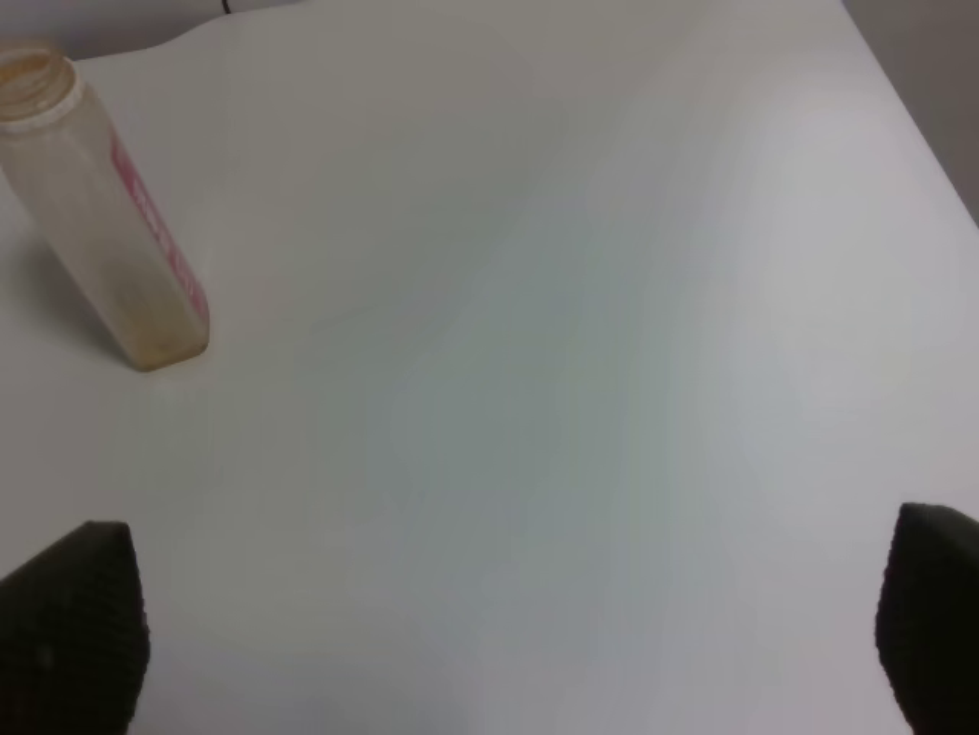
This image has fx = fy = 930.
I need to line up with the bottle. How far sideways? Round it.
left by 15 cm

Camera-to-bottle range? Round it.
34 cm

Tell me whether the bottle is above or below the gripper axis in the wrist view, and how far. Round it.
up by 1 cm

